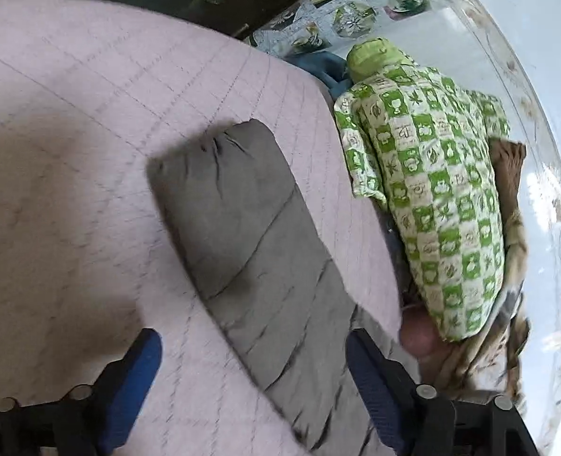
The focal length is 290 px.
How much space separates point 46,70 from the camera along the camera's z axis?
11.1cm

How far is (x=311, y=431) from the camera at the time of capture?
183 millimetres

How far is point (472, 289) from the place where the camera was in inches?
15.82

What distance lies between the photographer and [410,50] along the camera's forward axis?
2.182 feet

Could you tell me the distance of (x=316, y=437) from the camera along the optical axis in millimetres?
185

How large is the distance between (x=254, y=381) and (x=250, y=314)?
4.5cm

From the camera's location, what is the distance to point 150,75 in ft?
0.599

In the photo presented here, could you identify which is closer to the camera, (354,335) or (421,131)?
(354,335)

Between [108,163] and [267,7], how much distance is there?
71.4 centimetres

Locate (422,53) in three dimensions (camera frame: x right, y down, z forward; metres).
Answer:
(0.410, -0.502, 0.652)

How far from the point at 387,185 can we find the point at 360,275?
0.173 metres

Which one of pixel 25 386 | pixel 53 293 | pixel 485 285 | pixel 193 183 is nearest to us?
pixel 25 386

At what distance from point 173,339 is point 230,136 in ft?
0.425

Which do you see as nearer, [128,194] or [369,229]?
[128,194]

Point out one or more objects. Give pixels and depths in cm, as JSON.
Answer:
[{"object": "outstretched sleeve", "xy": [257, 245], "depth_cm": 18.2}]

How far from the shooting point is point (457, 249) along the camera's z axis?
1.336 ft

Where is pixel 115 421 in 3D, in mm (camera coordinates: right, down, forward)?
(-43, 51, 56)

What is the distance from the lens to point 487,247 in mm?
400
